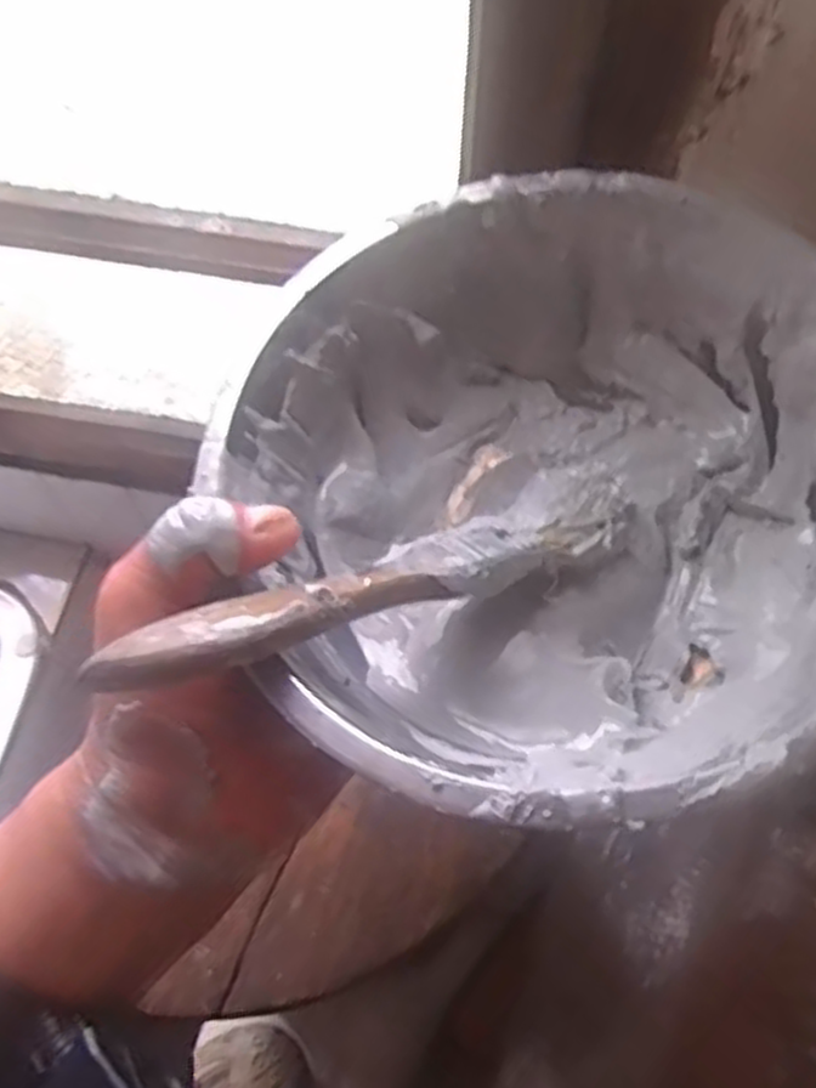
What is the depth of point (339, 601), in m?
0.26
